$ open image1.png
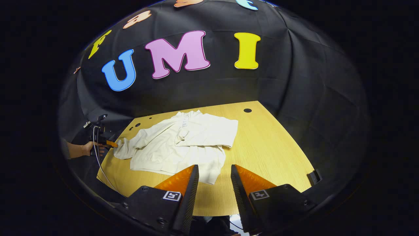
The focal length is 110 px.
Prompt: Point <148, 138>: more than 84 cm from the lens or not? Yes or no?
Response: no

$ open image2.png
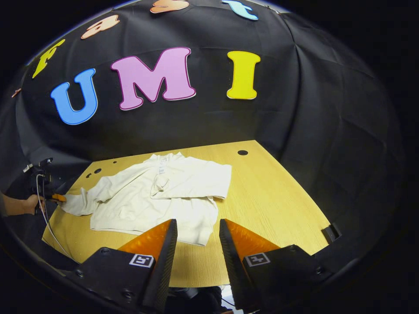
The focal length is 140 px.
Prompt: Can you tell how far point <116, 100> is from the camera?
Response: 49.7 cm, roughly.

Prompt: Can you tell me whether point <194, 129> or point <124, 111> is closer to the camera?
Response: Point <124, 111>, it seems.

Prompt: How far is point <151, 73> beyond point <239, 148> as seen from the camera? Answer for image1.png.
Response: 9.1 cm behind.

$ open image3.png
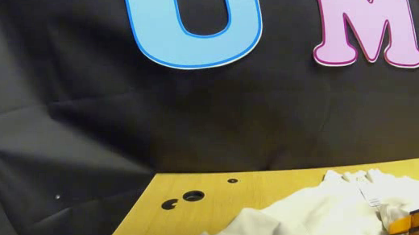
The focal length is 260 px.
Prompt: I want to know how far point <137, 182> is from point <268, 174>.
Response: My estimate is 39.7 cm.

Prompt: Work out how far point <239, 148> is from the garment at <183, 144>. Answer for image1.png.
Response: My estimate is 26.0 cm.

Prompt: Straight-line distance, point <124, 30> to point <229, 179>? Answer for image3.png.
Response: Close to 52.2 cm.

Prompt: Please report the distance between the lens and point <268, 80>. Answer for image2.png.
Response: Around 59.7 cm.

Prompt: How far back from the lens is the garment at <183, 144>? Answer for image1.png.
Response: Roughly 48.1 cm from the viewpoint.

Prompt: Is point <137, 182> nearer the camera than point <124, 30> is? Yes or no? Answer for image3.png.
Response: no

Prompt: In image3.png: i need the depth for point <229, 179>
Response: That's 71.3 cm.

